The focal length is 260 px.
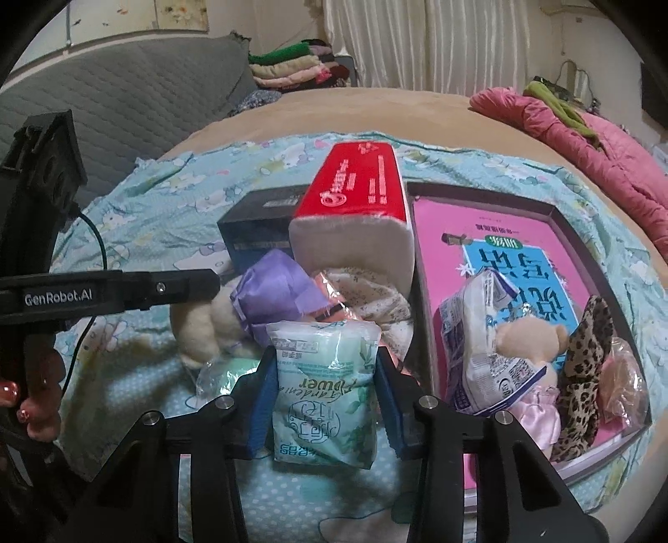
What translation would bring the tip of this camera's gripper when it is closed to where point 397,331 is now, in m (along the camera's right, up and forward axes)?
(0.043, 0.007, 0.031)

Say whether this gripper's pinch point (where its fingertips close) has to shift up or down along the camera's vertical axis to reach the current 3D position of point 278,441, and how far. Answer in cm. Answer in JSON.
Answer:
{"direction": "down", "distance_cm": 3.7}

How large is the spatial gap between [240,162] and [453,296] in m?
0.48

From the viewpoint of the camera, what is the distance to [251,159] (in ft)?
1.53

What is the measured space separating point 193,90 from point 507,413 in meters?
1.34

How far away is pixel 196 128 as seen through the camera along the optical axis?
2.780ft

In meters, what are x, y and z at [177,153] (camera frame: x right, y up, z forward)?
(-0.466, 0.407, 0.613)

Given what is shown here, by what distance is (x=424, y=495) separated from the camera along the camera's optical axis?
0.04 metres

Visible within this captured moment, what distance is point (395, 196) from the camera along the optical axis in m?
0.15

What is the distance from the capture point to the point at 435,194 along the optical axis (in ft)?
0.89

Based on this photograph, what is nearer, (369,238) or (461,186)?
(369,238)

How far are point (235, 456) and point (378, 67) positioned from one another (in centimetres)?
290.3

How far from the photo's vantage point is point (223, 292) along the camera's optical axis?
14.4 centimetres

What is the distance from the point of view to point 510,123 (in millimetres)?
660

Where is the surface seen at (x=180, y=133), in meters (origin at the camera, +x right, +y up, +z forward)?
(-0.588, 0.599, 0.760)

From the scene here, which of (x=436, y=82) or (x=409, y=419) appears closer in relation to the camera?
(x=409, y=419)

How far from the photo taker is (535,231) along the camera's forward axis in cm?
24.1

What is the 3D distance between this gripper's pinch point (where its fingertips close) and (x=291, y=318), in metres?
0.03

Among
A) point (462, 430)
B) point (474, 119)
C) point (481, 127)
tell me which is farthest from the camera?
point (474, 119)

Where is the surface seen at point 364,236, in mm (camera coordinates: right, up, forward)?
(20, 28, 145)

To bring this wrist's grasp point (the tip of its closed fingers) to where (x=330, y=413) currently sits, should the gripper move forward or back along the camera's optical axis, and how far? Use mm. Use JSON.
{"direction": "back", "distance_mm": 30}

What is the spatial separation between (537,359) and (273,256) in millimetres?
170

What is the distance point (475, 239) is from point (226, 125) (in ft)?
3.01

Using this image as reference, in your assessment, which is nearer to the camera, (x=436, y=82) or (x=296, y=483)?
(x=296, y=483)

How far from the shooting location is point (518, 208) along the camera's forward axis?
0.26 m

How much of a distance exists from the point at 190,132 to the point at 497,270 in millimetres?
1132

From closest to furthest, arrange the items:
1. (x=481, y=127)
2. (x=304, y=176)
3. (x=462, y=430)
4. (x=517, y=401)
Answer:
1. (x=462, y=430)
2. (x=517, y=401)
3. (x=304, y=176)
4. (x=481, y=127)
